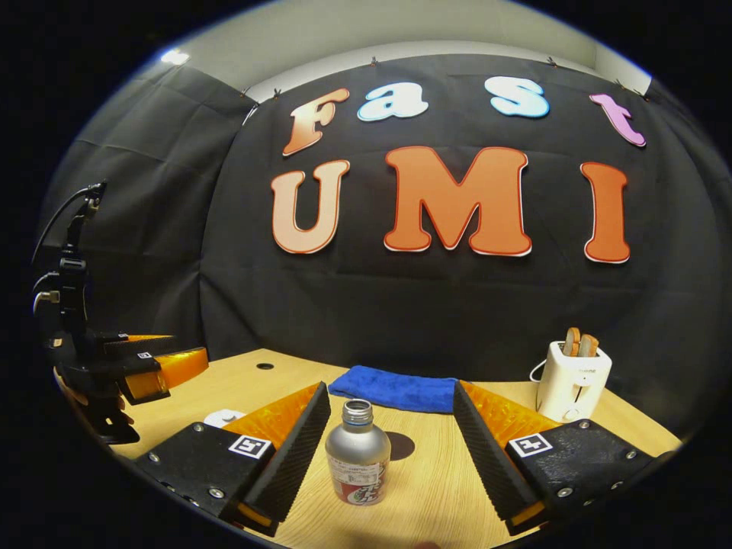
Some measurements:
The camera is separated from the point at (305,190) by 26 in.
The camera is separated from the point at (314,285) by 25 in.
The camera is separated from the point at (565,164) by 14 in.
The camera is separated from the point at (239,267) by 29 in.
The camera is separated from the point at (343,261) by 23 in.
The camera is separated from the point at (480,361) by 19 in.
